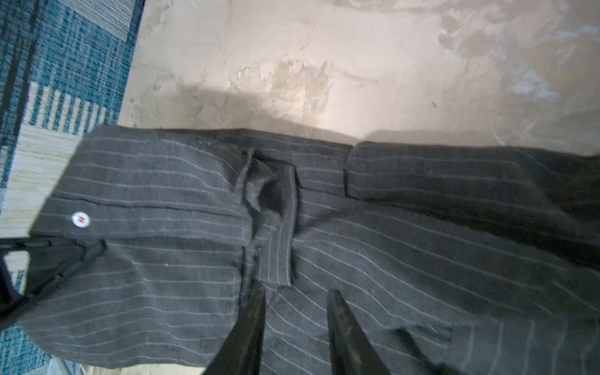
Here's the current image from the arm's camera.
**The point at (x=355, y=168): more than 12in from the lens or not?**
No.

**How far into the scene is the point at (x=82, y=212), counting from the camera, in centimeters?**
17cm.

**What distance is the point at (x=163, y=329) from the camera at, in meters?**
0.18m.

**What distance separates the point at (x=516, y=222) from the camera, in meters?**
0.12m.

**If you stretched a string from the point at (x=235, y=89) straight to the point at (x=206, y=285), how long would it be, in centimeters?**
21cm.

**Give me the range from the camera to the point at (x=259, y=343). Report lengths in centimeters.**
8cm.

